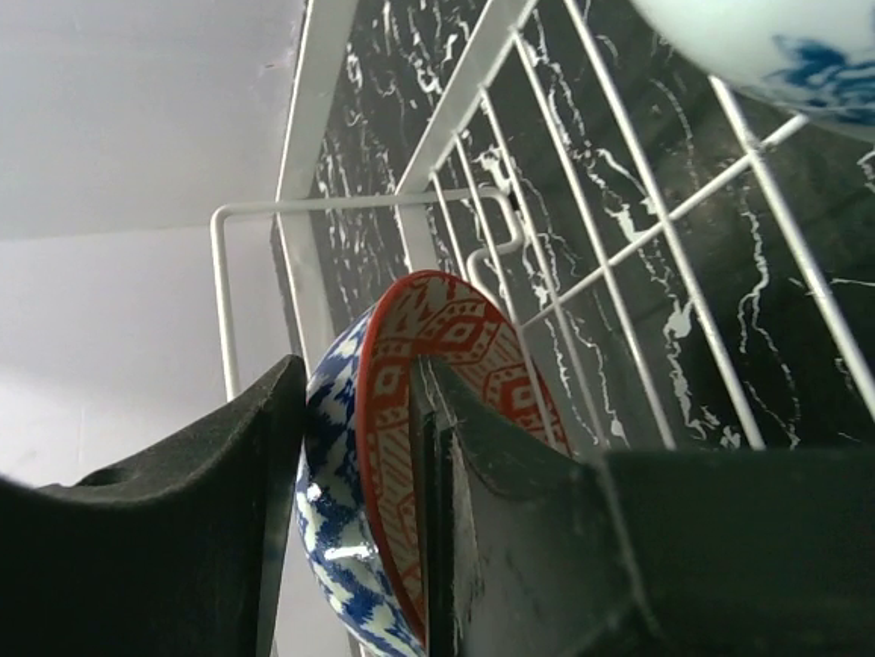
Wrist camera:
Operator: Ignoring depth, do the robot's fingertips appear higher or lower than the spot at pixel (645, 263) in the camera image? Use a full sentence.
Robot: The robot's fingertips are lower in the camera image.
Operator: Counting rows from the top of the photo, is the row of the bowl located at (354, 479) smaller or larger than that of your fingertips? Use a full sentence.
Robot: The row number is larger for the bowl located at (354, 479).
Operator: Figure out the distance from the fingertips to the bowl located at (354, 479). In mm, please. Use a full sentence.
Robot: The gap between the jaw tips and the bowl located at (354, 479) is about 30 mm.
